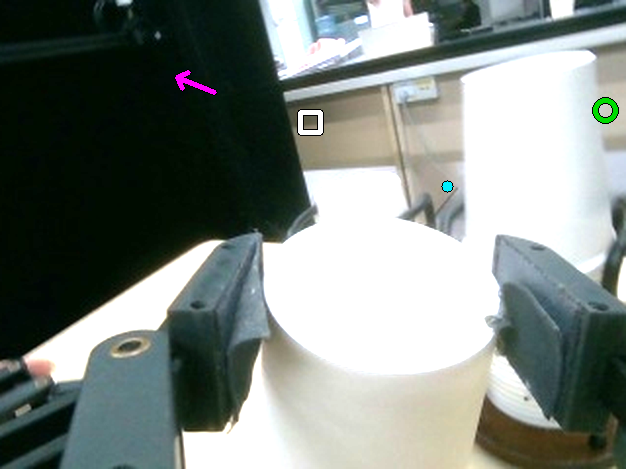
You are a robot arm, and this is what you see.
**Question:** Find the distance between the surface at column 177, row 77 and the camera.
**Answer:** 1.41 m.

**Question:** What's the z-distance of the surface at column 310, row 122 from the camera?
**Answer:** 2.00 m.

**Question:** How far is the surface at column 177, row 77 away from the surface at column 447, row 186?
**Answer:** 1.21 m.

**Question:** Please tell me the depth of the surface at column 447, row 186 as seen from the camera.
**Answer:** 1.91 m.

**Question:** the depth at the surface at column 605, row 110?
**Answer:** 1.28 m.

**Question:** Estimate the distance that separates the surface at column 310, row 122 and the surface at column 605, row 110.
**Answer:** 1.19 m.

